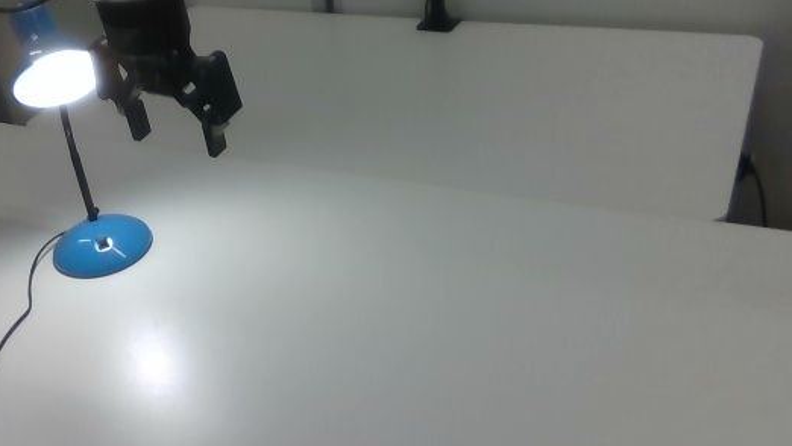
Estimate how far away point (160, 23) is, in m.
0.781
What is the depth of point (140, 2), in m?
0.788
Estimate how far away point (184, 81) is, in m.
0.824
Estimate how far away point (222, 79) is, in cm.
81.6
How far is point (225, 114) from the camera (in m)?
0.821
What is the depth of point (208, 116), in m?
0.833
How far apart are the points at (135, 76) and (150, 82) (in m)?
0.015
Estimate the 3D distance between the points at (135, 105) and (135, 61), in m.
0.067
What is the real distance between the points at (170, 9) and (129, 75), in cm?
8.5
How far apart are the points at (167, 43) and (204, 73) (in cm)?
4.0
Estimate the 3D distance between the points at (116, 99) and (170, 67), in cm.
9.8
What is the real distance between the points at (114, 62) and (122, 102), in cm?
3.9
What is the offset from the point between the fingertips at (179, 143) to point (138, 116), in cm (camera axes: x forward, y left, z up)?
0.6, 4.1, 2.7
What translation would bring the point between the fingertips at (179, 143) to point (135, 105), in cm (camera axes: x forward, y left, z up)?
0.0, 4.3, 3.7
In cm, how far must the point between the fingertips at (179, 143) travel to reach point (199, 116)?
6.6
